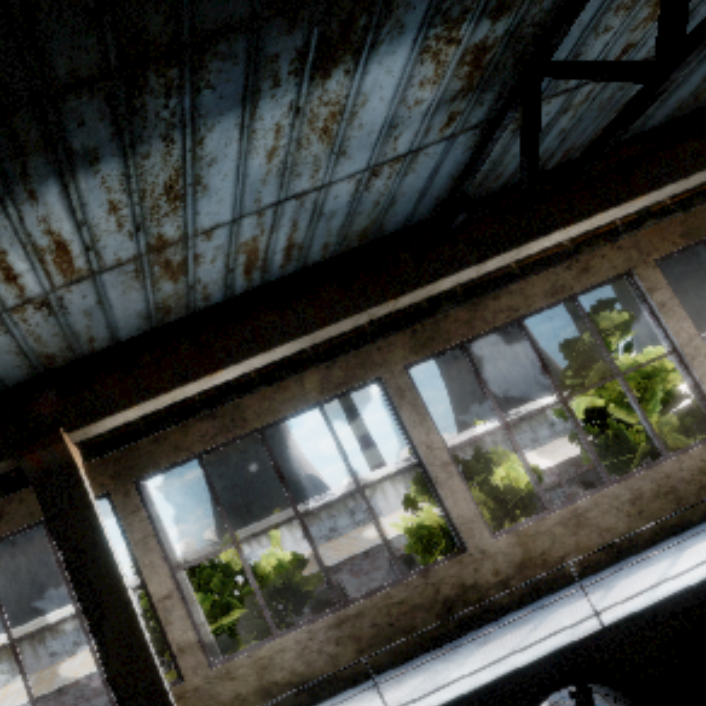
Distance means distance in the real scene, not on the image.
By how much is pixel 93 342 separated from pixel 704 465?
851 centimetres

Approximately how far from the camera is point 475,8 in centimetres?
742

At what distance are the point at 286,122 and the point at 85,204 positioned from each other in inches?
81.1

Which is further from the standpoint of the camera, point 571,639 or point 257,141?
point 571,639

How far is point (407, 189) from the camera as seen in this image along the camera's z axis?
1059cm

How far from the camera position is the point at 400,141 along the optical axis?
360 inches

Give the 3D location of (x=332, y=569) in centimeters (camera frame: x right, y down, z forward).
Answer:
(-101, 874, 3122)

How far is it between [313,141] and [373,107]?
26.5 inches

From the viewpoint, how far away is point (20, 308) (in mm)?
8110

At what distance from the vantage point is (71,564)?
22.4 feet

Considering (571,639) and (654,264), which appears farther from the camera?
(654,264)

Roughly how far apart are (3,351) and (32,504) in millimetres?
2151

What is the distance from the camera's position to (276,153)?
26.1 feet

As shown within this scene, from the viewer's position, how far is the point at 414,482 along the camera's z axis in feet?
91.5

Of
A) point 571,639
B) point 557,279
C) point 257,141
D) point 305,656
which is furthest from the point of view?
point 557,279

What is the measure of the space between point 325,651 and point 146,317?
195 inches

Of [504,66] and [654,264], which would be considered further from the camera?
[654,264]

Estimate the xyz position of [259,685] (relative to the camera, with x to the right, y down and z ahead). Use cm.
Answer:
(-121, 422, 956)

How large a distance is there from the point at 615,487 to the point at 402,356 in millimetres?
3327

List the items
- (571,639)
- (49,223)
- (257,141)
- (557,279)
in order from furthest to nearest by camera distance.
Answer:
(557,279) > (571,639) > (257,141) > (49,223)

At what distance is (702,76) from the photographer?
39.8 feet

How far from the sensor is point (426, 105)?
28.4ft

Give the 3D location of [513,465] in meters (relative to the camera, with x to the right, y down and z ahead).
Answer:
(5.18, 3.88, 27.81)
